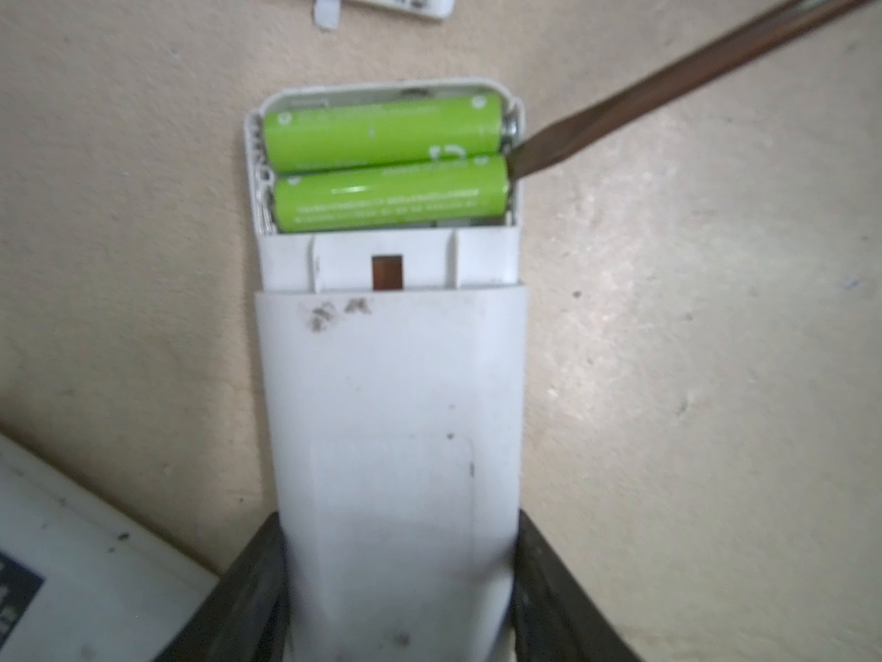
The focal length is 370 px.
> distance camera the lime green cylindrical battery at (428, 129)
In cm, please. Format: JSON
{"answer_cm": 6.5}
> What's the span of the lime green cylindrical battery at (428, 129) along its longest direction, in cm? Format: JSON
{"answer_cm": 4.2}
